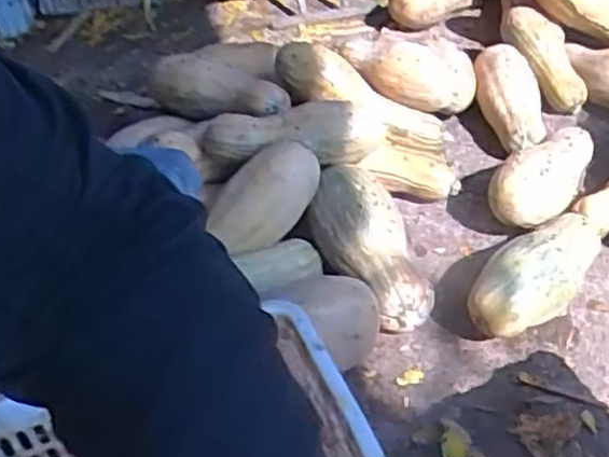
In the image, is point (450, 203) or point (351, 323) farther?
point (450, 203)

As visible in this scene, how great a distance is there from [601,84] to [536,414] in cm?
80.3

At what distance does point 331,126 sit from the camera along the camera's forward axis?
1.197m

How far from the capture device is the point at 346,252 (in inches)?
44.43

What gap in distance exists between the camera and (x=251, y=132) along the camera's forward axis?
47.25 inches

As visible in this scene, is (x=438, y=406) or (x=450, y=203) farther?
(x=450, y=203)

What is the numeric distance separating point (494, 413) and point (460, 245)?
13.00 inches

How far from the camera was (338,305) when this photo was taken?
3.314 ft

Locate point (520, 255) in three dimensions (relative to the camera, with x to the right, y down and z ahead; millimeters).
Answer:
(310, 40, 1050)

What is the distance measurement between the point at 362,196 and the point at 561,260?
1.024ft

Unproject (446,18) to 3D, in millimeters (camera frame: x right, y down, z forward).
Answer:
(328, -486, 1693)

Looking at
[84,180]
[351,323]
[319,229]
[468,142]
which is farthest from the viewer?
[468,142]

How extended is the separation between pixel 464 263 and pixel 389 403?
0.945ft

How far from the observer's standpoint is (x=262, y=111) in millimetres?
1224

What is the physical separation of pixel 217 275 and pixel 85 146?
2.79 inches

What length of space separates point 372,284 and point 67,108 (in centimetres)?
80.7

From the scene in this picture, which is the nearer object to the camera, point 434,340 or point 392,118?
point 434,340

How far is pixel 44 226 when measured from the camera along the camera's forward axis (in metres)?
0.287

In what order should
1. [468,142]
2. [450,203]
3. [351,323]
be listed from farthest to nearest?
[468,142] → [450,203] → [351,323]

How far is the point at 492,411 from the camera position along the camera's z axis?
0.994m

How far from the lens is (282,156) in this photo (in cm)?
113.9

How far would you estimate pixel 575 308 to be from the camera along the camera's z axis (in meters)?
1.110

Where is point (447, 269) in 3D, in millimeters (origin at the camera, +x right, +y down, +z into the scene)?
(233, 68, 1200)
